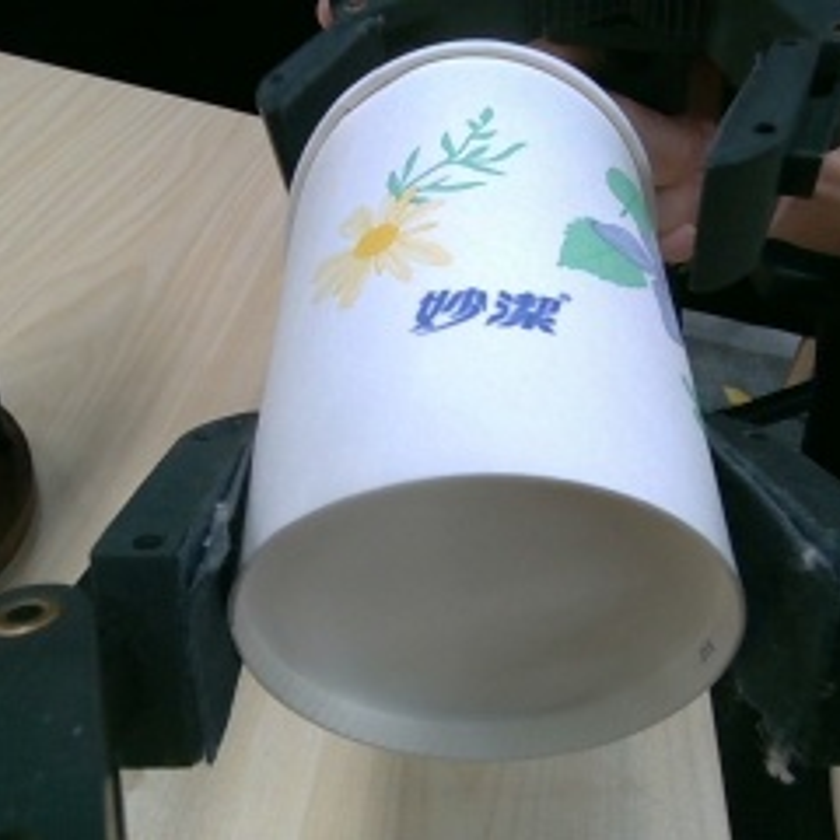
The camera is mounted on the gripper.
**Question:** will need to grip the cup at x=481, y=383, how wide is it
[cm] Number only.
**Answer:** 4.9

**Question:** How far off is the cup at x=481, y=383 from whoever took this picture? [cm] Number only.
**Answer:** 6.9

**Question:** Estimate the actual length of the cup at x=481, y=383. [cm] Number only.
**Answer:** 8.8

